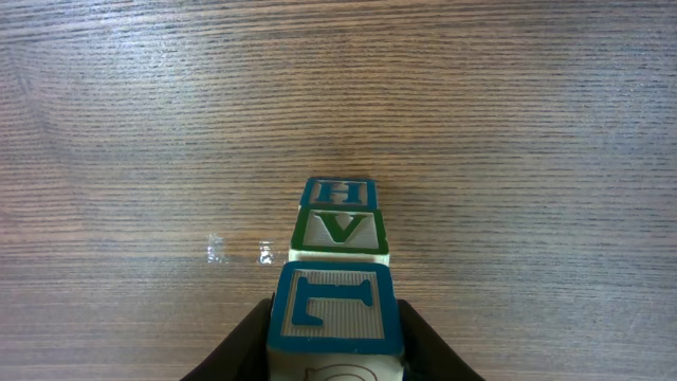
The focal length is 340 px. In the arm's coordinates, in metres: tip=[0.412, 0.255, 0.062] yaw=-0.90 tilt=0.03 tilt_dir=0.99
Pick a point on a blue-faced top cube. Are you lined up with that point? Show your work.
Blue-faced top cube: pixel (332, 302)
Spot straight below the gripper: (337, 205)
Gap right in the picture ≈ 0.000 m
Gap up in the picture ≈ 0.013 m, ignoring height (the point only appears below the landing spot because of the viewpoint)
Picture right, in the arm's axes = (cos(yaw), sin(yaw)) = (cos(-0.90), sin(-0.90)) = (0.622, -0.783)
Picture up, in the arm's axes = (-sin(yaw), cos(yaw)) = (0.783, 0.622)
Move = gap right × picture right + gap up × picture up = 0.000 × (0.622, -0.783) + 0.013 × (0.783, 0.622) = (0.010, 0.008) m
Target = tip + move = (0.412, 0.255) + (0.010, 0.008) = (0.422, 0.263) m
Distance to move = √(0.010² + 0.008²) = 0.013 m
Lined up (within 0.02 m)? 0.013 < 0.02, so yes
